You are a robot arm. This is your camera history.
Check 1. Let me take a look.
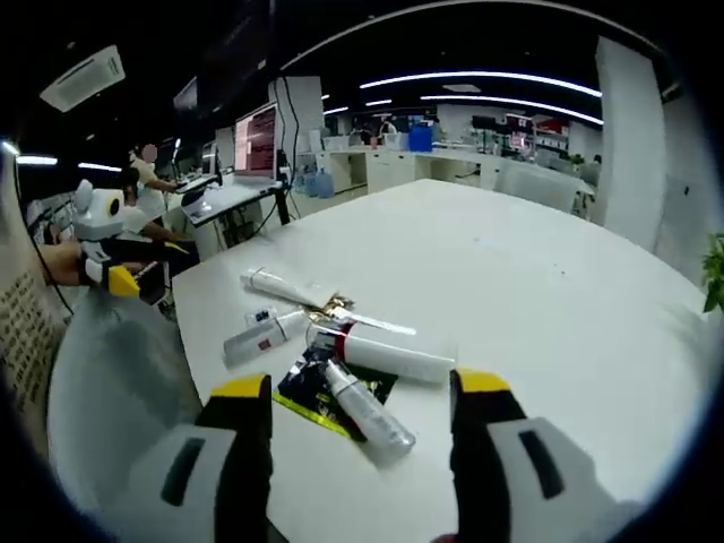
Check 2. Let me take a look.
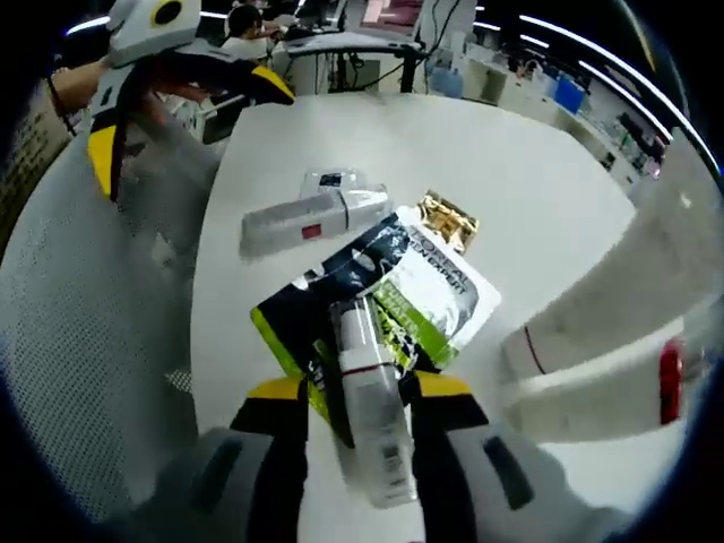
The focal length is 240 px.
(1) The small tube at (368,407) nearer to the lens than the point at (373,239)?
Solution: Yep
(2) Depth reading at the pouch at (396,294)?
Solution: About 16.6 centimeters
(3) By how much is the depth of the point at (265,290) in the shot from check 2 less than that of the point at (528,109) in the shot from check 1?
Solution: 341.4 centimeters
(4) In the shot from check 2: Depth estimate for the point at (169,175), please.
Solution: About 18.0 centimeters
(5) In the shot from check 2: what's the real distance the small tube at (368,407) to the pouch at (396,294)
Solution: About 8.4 centimeters
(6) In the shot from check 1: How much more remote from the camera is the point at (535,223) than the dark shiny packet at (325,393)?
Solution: About 35.0 centimeters
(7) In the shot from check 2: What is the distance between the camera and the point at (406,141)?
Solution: About 29.1 centimeters
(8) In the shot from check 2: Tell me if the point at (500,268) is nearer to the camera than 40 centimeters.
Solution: Yep
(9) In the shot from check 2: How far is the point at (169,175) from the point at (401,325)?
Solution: About 27.4 centimeters
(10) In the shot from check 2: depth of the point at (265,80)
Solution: About 13.4 centimeters
